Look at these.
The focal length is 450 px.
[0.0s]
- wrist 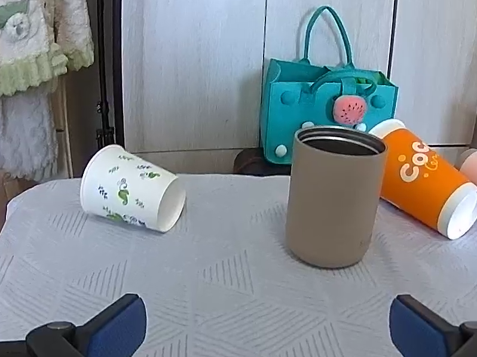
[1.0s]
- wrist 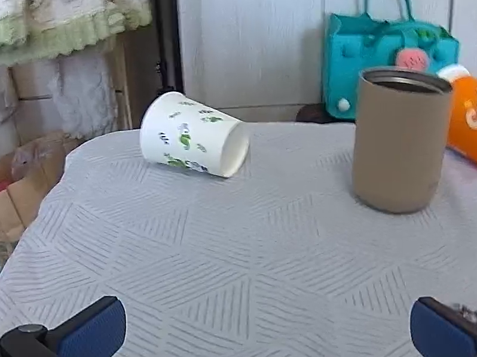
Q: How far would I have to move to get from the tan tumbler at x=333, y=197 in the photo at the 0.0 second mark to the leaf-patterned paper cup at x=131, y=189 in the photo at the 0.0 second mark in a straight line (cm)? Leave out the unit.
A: 17.3
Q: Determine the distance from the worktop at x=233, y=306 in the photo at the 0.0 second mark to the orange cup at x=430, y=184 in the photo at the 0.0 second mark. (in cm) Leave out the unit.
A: 23.2
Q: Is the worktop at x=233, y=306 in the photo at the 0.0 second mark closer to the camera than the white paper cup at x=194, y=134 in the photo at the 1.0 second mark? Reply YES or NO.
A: YES
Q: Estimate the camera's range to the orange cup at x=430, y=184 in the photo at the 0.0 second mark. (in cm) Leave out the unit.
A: 41.9
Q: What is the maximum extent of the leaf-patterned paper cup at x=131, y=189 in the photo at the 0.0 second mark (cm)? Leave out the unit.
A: 9.8
